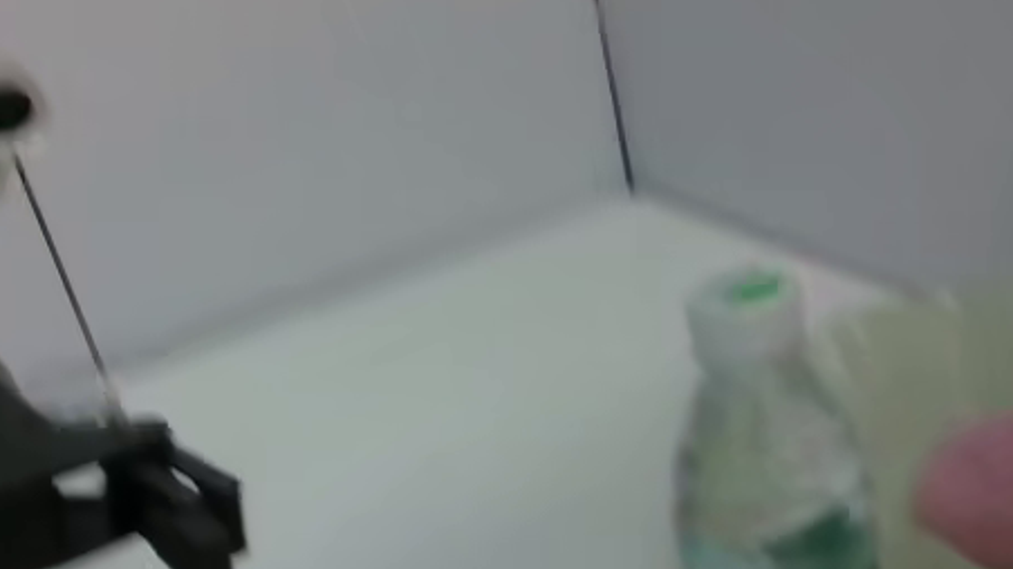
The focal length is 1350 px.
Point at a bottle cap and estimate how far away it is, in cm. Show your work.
Pixel: (747, 314)
Edges: (690, 328), (801, 302)
Apparent span = sqrt((801 - 690)**2 + (328 - 302)**2) = 114 px
True span ~ 3.0 cm
Depth = focal length * true span / apparent span = 1350 * 3.0 / 114 = 35.5 cm
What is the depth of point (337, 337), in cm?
87.5
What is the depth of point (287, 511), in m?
0.69
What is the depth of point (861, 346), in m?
0.61
